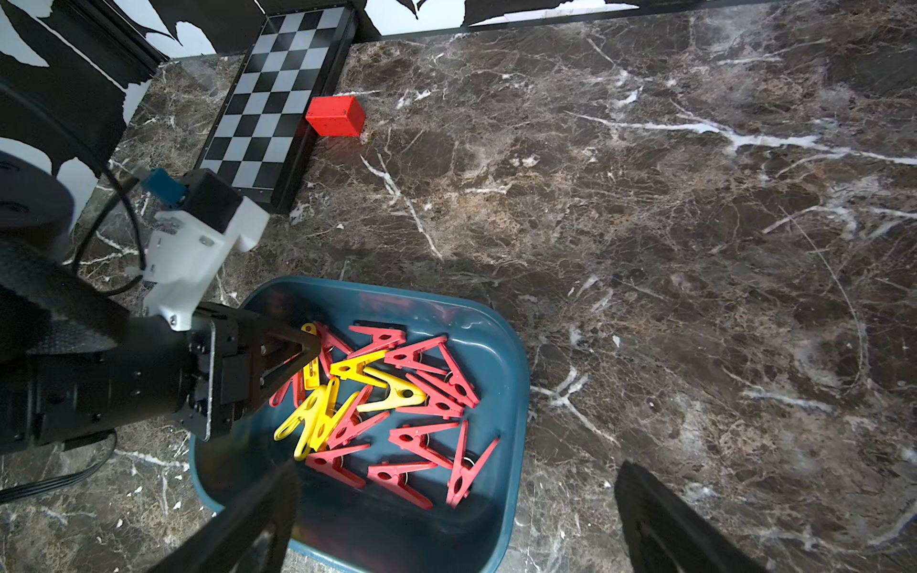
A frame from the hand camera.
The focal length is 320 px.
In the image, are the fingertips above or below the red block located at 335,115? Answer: The fingertips appear below the red block located at 335,115 in the image.
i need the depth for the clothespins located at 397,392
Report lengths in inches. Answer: The z-distance from the camera to the clothespins located at 397,392 is 10.6 inches.
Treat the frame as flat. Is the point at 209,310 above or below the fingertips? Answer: The point at 209,310 appears above the fingertips in the frame.
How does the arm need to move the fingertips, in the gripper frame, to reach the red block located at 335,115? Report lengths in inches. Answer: The displacement from the fingertips to the red block located at 335,115 in the end-effector frame is 5.4 inches left, 3.7 inches up and 13.6 inches forward.
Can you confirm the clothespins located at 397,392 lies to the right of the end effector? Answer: no
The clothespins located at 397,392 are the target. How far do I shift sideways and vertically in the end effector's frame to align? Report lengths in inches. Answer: In the end effector's frame, pointing the fingers straight at the clothespins located at 397,392 calls for a shift of 1.9 inches left and 4.0 inches down.
